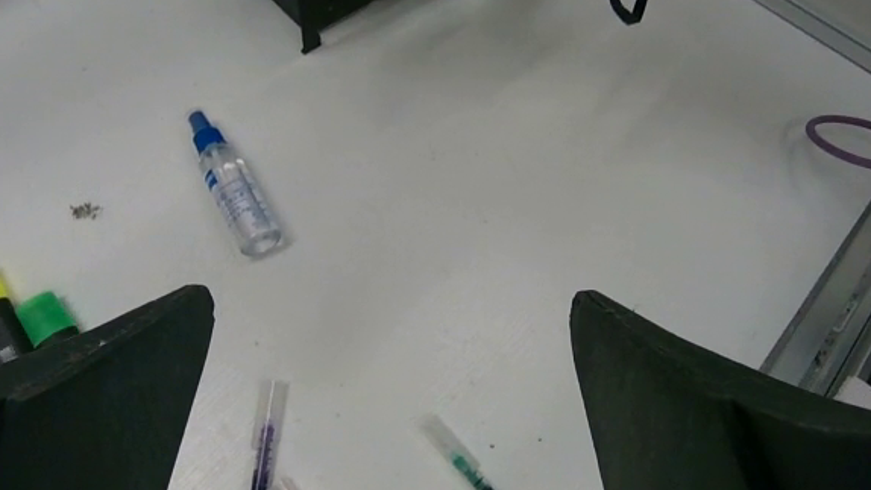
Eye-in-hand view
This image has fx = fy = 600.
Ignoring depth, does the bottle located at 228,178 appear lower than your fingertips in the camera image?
No

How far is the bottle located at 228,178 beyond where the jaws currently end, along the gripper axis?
222 millimetres

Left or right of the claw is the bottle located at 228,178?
Left

